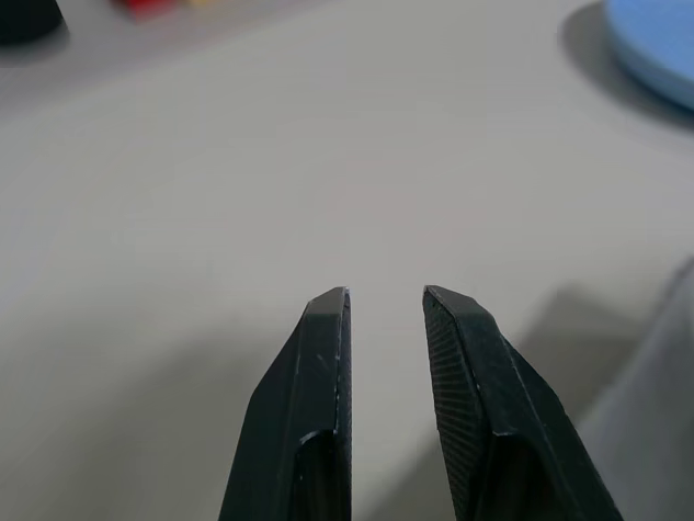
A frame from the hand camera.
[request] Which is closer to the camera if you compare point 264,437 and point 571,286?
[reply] Point 264,437
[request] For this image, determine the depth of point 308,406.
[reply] 6 cm
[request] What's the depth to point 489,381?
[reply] 6 cm
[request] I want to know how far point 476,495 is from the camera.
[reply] 6 cm
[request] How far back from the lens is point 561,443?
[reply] 6 cm
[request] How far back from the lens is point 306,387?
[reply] 6 cm
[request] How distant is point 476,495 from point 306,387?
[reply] 3 cm
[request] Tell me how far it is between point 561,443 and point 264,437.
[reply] 4 cm
